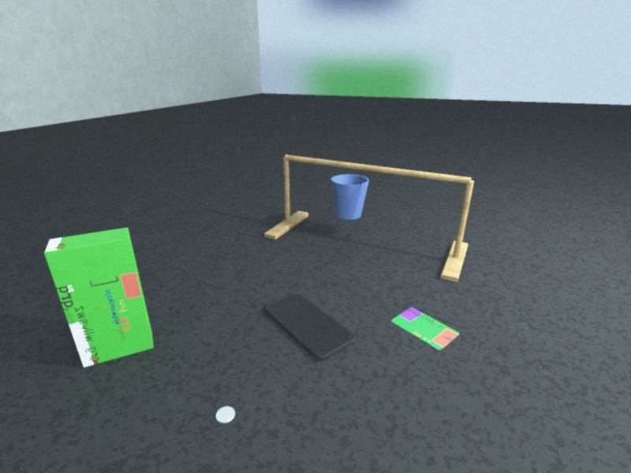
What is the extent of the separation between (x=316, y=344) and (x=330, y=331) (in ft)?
0.115

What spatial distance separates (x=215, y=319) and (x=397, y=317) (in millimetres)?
283

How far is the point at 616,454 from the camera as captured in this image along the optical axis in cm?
37.7

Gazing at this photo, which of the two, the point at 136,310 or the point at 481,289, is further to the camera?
the point at 481,289

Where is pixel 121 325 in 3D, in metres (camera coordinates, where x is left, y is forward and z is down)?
(0.252, 0.479, 0.116)

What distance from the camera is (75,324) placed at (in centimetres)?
45.2

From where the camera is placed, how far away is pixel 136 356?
0.497 m

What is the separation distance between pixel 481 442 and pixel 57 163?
1669 mm

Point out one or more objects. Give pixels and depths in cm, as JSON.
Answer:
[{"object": "card", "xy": [425, 328], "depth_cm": 55.4}, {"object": "phone", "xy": [310, 326], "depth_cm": 54.4}, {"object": "coin", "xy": [225, 415], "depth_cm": 41.3}, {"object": "box", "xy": [101, 294], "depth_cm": 45.2}]

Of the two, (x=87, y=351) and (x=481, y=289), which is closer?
(x=87, y=351)

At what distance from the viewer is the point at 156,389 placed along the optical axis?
0.448 m

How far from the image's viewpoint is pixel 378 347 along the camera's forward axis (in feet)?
1.697

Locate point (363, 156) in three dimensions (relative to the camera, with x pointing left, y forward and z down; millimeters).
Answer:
(-207, 1595, -348)

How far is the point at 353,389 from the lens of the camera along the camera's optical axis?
0.449m

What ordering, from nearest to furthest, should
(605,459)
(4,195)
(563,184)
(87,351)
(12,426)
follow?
(605,459) < (12,426) < (87,351) < (4,195) < (563,184)

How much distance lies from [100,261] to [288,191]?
0.482m

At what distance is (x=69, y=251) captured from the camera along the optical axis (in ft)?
1.370

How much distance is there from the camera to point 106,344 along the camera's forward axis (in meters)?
0.480
